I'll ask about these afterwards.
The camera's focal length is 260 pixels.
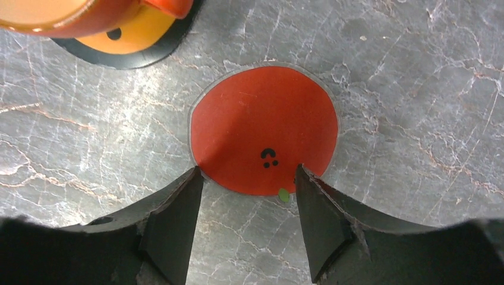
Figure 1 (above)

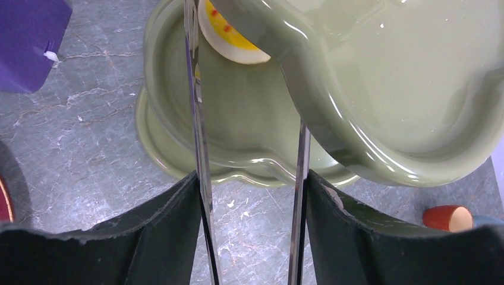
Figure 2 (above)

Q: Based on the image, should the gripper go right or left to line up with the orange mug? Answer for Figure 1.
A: Left.
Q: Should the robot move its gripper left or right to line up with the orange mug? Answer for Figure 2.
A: Right.
